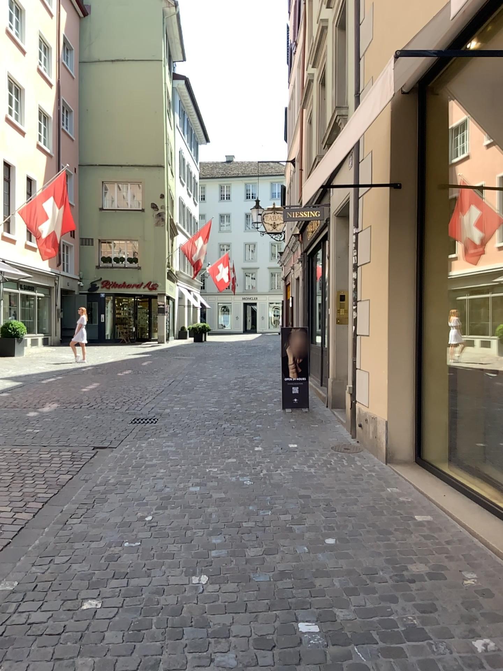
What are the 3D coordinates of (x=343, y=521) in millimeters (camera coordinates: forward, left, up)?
(3695, -598, -1241)

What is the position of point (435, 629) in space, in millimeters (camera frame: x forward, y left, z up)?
(2439, -794, -1287)

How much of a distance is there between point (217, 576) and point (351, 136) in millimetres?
2568

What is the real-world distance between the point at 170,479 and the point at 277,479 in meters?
0.89

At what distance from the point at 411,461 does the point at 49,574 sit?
3.04 m

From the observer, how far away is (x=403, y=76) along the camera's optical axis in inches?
103

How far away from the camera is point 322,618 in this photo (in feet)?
8.30

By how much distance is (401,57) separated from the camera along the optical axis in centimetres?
261

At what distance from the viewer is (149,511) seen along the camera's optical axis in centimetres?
395

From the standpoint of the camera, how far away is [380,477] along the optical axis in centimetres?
459

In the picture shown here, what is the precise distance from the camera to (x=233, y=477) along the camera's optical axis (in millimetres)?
4680

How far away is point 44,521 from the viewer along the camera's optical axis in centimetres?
377

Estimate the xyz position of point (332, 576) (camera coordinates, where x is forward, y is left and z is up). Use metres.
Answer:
(2.93, -0.42, -1.27)

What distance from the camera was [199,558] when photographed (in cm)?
318

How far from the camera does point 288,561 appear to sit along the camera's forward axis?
10.2 ft

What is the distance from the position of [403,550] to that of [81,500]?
2342mm
